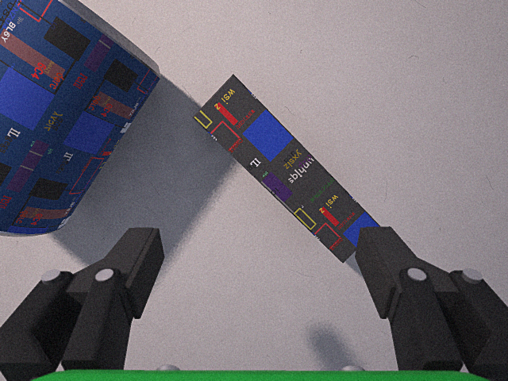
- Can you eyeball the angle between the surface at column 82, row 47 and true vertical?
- 65 degrees
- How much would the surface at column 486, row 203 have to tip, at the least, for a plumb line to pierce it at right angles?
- 0 degrees
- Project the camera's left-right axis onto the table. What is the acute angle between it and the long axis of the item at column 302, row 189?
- 44 degrees
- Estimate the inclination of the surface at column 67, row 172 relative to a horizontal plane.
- 58 degrees
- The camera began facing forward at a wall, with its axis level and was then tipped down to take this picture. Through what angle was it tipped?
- 80 degrees
